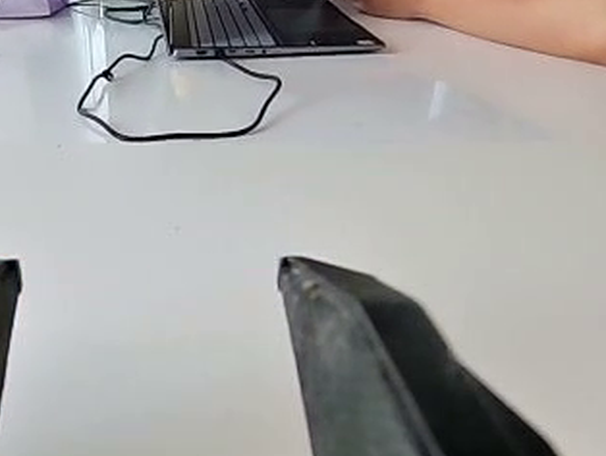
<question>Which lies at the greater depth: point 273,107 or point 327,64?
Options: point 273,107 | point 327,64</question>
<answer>point 327,64</answer>
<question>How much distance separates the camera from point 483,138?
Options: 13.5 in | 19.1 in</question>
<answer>19.1 in</answer>
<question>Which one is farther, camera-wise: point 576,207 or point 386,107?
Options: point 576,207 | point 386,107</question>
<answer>point 386,107</answer>
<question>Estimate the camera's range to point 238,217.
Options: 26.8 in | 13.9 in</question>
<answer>13.9 in</answer>
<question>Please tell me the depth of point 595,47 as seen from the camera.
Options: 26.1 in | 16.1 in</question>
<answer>26.1 in</answer>
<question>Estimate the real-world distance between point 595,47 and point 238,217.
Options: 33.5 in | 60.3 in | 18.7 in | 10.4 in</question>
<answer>18.7 in</answer>
